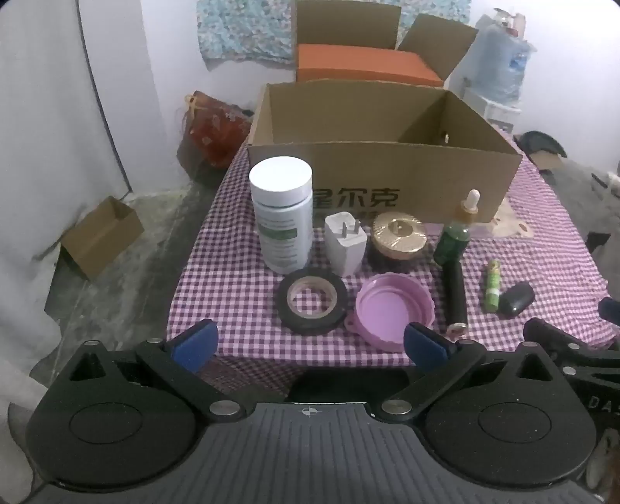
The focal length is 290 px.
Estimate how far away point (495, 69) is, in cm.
102.4
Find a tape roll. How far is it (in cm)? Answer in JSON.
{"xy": [319, 322], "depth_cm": 24.6}
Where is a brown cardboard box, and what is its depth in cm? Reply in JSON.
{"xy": [95, 230], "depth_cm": 91.1}
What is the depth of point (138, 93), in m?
0.782
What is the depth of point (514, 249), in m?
0.316
